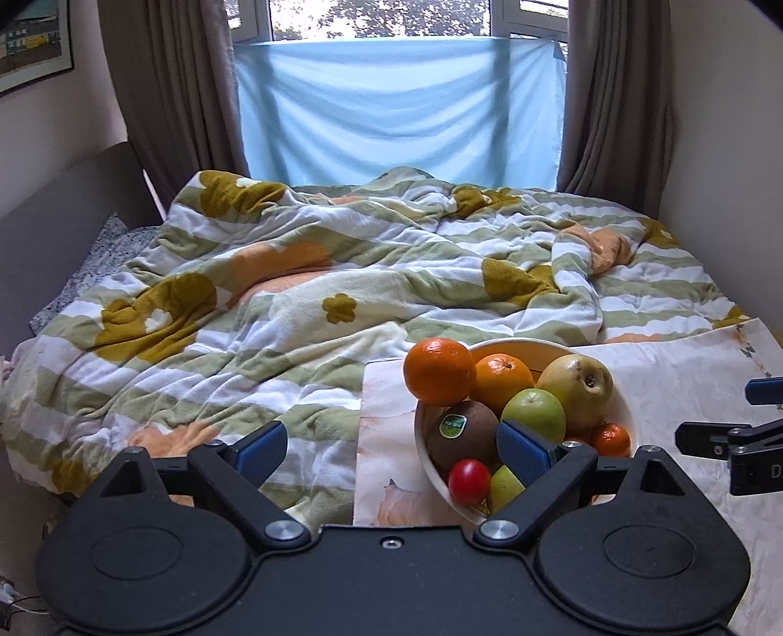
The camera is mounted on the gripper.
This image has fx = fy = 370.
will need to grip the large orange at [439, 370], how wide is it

5.5 centimetres

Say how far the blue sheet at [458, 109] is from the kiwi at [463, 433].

135.5 centimetres

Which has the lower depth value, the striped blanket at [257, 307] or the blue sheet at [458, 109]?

the striped blanket

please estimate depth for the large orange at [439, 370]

26.4 centimetres

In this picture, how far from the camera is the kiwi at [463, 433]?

25.0 centimetres

